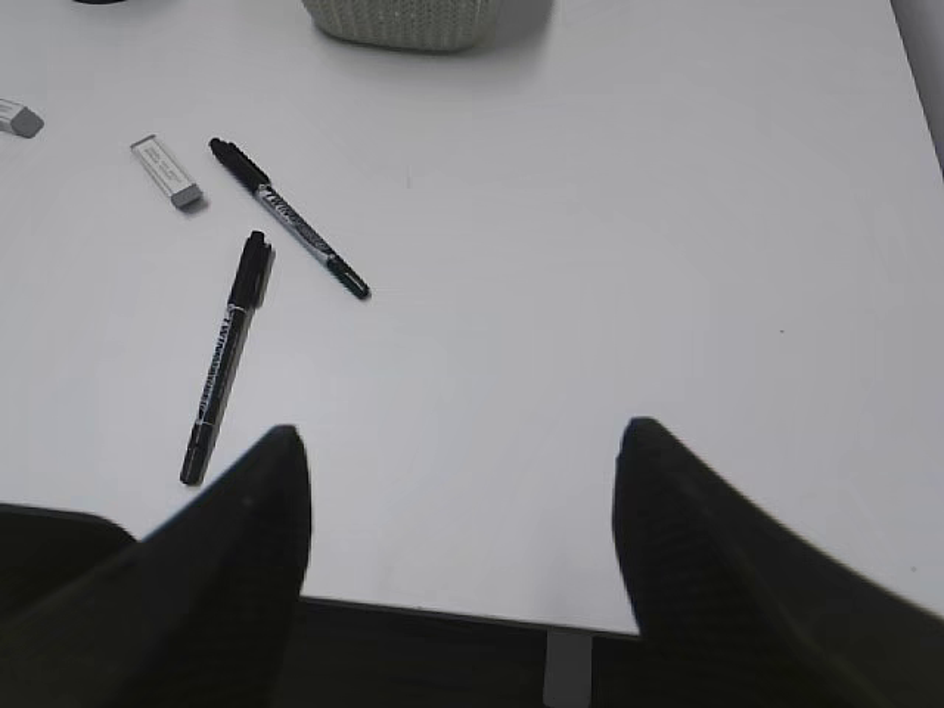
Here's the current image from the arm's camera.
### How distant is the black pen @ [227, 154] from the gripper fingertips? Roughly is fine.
roughly 0.35 m

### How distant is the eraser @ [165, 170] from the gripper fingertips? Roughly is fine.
roughly 0.35 m

